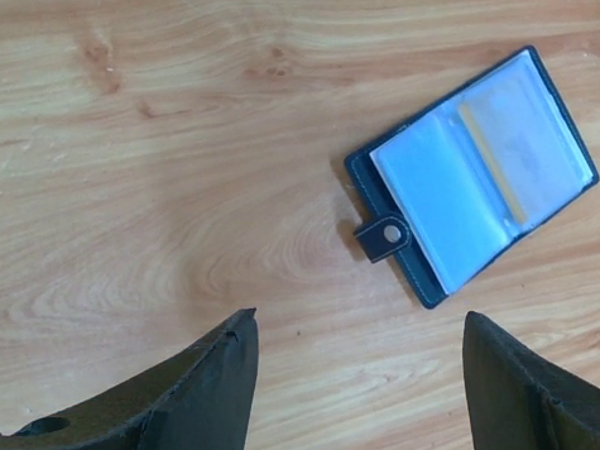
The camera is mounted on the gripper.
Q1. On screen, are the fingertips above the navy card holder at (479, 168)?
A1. No.

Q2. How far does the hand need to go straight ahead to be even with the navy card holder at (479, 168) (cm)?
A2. It's 17.1 cm.

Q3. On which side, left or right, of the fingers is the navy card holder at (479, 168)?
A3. Right for the navy card holder at (479, 168).

